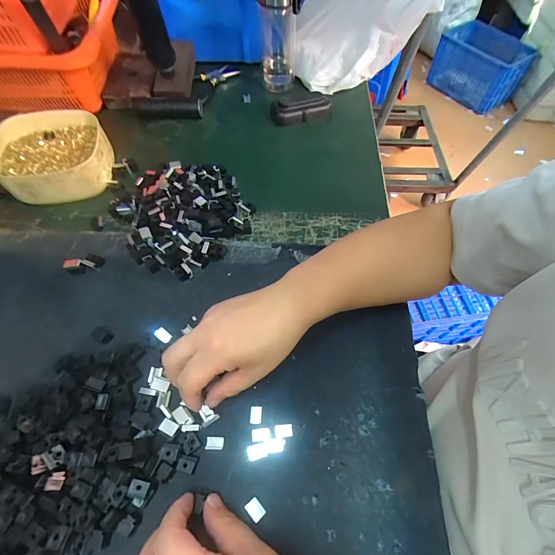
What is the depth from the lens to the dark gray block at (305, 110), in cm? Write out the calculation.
Edge pixels: (270, 114), (332, 105)
Real size across the view ≈ 11.1 cm
Size in pixels = √((332 − 270)² + (114 − 105)²) = 63 px
Focal length ≈ 300 px
Depth = focal length × real size / size in pixels = 300 × 11.1 / 63 = 52.9 cm
